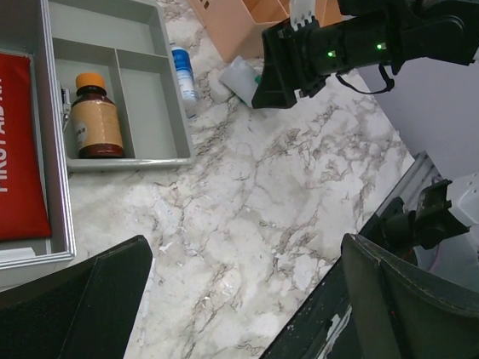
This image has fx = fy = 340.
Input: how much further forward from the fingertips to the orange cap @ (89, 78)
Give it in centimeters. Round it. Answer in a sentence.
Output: Ignoring sideways offset, the orange cap @ (89, 78) is ahead of the fingertips along the gripper's axis by 25 cm.
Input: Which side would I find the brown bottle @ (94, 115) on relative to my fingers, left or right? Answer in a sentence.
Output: With respect to the fingers, the brown bottle @ (94, 115) is located on the left.
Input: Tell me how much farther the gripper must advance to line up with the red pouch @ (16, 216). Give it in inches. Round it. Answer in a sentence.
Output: Ignoring sideways offset, the red pouch @ (16, 216) is ahead of the fingertips along the gripper's axis by 4 in.
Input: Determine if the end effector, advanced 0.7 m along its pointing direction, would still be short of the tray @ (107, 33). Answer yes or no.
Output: No.
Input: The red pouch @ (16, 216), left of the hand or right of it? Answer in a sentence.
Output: Relative to the end effector, the red pouch @ (16, 216) falls on the left.
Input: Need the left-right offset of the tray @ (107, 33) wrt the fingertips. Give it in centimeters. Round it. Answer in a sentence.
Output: The arm's lateral step to align the jaws with the tray @ (107, 33) is 19 cm to the left.
